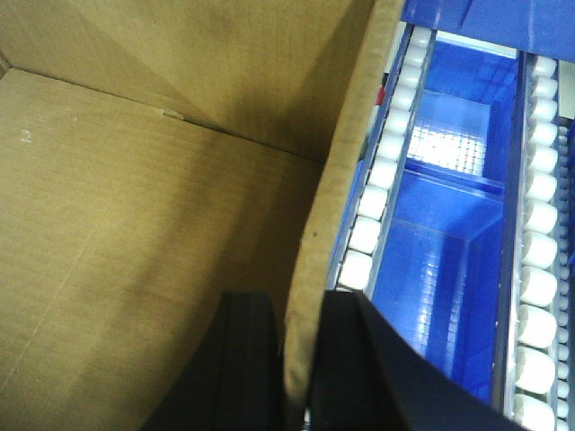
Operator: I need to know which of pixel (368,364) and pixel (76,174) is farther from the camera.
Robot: pixel (76,174)
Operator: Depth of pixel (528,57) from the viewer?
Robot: approximately 54.6 cm
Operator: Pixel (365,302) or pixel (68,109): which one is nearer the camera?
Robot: pixel (365,302)
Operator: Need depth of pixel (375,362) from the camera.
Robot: approximately 8.1 cm
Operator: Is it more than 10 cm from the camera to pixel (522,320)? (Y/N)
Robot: Y
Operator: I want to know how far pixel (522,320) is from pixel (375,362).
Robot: approximately 31.8 cm
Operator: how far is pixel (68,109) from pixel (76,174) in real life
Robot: approximately 6.1 cm
